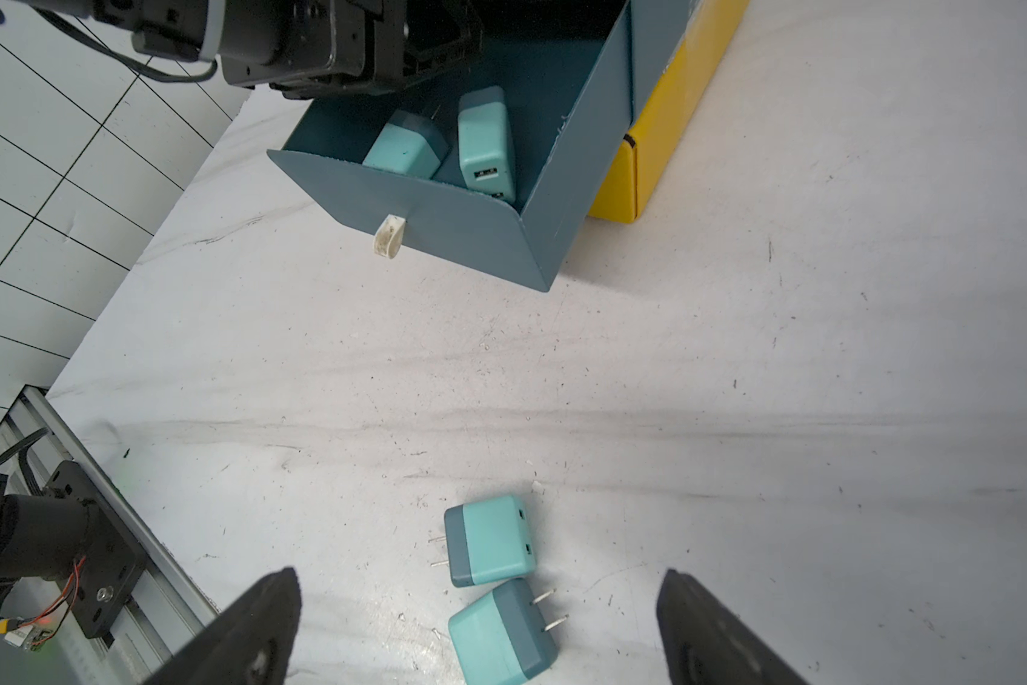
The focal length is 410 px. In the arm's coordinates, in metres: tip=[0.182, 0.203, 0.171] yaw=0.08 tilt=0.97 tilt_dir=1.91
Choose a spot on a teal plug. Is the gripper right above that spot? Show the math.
Teal plug: pixel (499, 632)
Spot straight below the gripper: (582, 588)
Error right in the image ≈ -0.041 m
Error up in the image ≈ -0.019 m
Image right, in the arm's axes = (cos(yaw), sin(yaw)) = (cos(0.08), sin(0.08)) = (0.997, 0.080)
Image up, in the arm's axes = (-sin(yaw), cos(yaw)) = (-0.080, 0.997)
Move = error right · image right + error up · image up = -0.041 · (0.997, 0.080) + (-0.019) · (-0.080, 0.997) = (-0.039, -0.022) m
Goal = tip + move = (0.182, 0.203) + (-0.039, -0.022) = (0.143, 0.181) m
Distance to move = √((-0.039)² + (-0.022)²) = 0.045 m
Lined up (within 0.02 m)? 0.045 ≥ 0.02, so no
